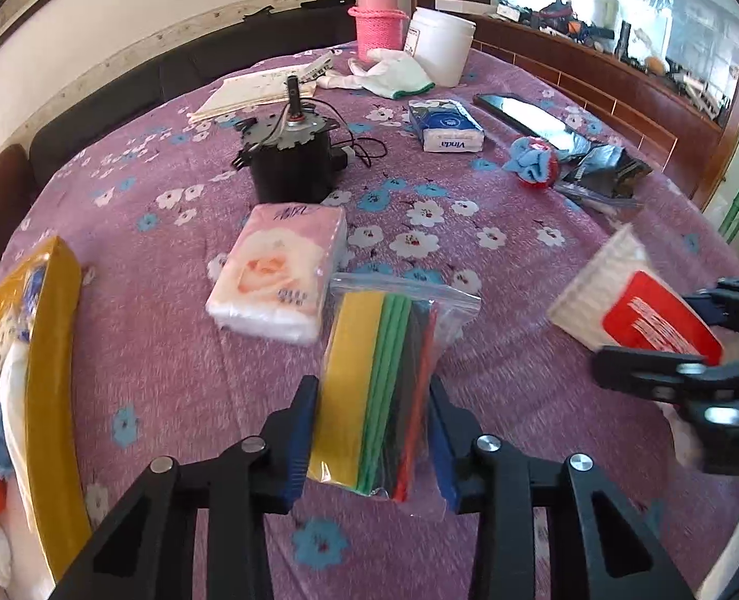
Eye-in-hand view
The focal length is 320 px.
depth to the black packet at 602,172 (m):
0.18
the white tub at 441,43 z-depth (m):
0.29
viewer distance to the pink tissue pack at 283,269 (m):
0.14
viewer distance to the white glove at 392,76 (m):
0.31
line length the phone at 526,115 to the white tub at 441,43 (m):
0.14
